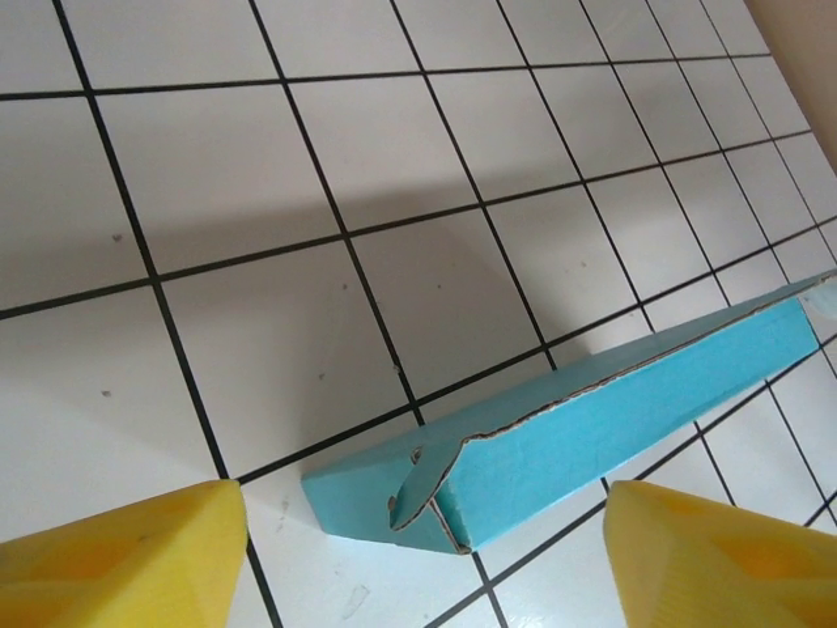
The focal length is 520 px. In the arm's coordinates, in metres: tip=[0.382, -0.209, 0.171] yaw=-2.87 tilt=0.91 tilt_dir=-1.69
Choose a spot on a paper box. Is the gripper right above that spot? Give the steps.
Paper box: at (454, 483)
Spot straight below the gripper: (258, 506)
Offset right in the picture ≈ 0.025 m
Offset up in the picture ≈ 0.005 m
Picture right, in the arm's axes = (cos(yaw), sin(yaw)) = (cos(-2.87), sin(-2.87)) = (-0.963, -0.268)
Picture up, in the arm's axes = (-sin(yaw), cos(yaw)) = (0.268, -0.963)
Move = offset right × picture right + offset up × picture up = 0.025 × (-0.963, -0.268) + 0.005 × (0.268, -0.963) = (-0.023, -0.012) m
Target = tip + move = (0.382, -0.209) + (-0.023, -0.012) = (0.359, -0.221) m
Length of the move = √((-0.023)² + (-0.012)²) = 0.026 m
Lined up (within 0.02 m)? 0.026 ≥ 0.02, so no
